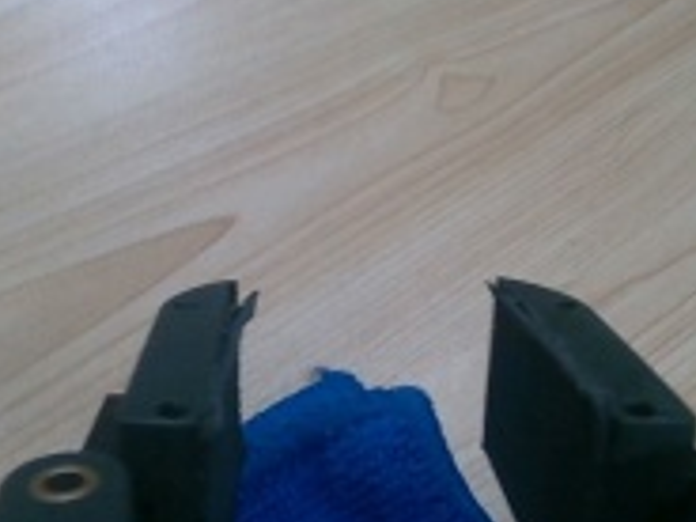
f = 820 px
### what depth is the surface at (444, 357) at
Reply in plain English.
Depth: 16.0 centimetres.

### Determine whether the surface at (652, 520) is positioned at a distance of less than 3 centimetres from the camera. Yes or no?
No.

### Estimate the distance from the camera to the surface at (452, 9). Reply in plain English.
That's 22.6 centimetres.

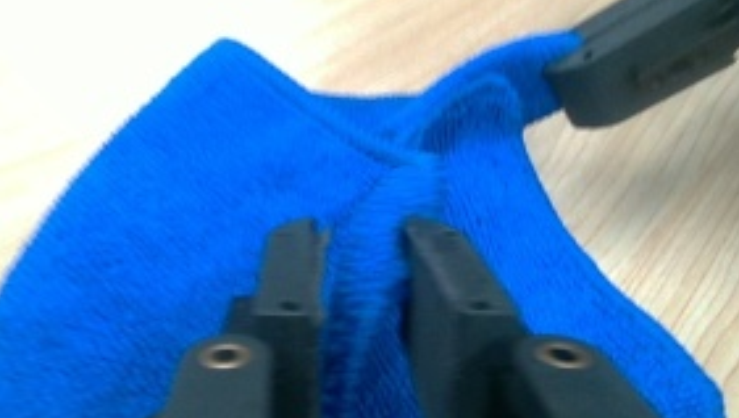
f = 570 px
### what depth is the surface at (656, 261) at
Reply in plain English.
Depth: 18.3 centimetres.

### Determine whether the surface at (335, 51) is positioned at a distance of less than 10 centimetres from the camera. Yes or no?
No.

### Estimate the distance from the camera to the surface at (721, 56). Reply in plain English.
That's 15.2 centimetres.

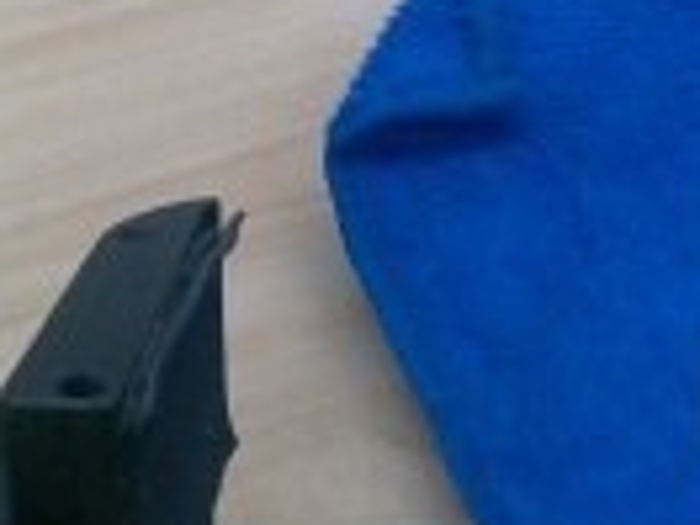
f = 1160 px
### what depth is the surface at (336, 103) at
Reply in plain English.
Depth: 20.3 centimetres.

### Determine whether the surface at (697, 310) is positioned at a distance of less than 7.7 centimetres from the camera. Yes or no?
No.

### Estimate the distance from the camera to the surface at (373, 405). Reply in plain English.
That's 16.6 centimetres.

